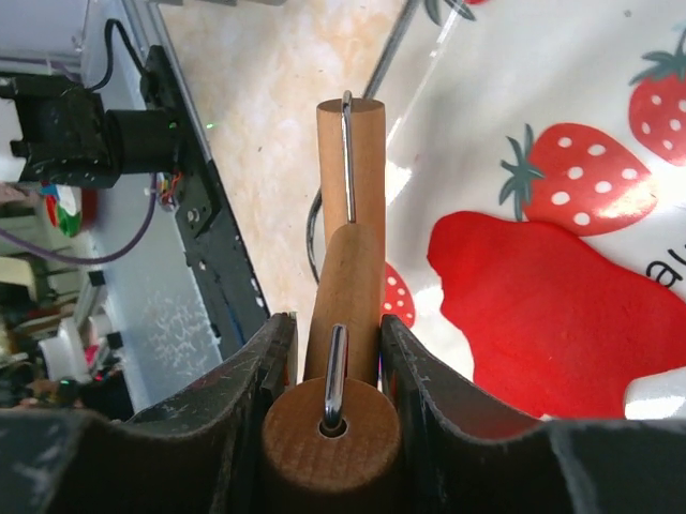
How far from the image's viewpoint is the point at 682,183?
160 millimetres

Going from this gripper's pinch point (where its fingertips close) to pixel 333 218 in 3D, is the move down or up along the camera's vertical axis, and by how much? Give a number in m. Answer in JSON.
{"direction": "up", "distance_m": 0.038}

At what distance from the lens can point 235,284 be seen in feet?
1.471

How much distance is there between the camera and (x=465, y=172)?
0.228 meters

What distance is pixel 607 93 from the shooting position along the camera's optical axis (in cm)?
17.4

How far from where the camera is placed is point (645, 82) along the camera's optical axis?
164 millimetres

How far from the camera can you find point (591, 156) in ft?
0.598

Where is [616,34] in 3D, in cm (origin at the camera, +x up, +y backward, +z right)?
(8.2, -16.8, 10.1)

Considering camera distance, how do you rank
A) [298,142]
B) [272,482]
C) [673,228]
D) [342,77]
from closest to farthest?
[272,482] < [673,228] < [342,77] < [298,142]

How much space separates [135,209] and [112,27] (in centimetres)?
23.7

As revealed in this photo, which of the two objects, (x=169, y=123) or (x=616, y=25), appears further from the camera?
(x=169, y=123)

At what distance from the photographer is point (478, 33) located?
21.0cm

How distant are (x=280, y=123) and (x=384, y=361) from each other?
261 mm

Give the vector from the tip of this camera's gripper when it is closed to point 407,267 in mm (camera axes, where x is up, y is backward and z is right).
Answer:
(16, -120, 39)

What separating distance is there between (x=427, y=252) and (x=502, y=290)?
0.160 ft

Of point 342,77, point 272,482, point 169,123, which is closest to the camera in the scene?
point 272,482

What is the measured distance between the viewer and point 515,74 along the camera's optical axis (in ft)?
0.658

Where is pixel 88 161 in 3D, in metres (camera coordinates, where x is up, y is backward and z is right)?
(0.082, -0.400, -0.219)

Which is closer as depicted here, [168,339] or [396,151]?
[396,151]

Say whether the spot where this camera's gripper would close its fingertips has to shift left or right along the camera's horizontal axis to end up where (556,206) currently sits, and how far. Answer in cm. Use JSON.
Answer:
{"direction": "right", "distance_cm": 9.3}

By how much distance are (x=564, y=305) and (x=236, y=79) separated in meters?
0.314

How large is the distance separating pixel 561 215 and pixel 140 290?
62.6 cm

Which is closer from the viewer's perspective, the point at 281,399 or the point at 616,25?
the point at 281,399

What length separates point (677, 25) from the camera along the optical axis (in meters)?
0.154

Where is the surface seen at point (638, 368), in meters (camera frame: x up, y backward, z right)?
(-0.045, -0.181, 0.118)

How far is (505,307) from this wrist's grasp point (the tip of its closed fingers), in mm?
110

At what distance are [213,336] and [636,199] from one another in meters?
0.428
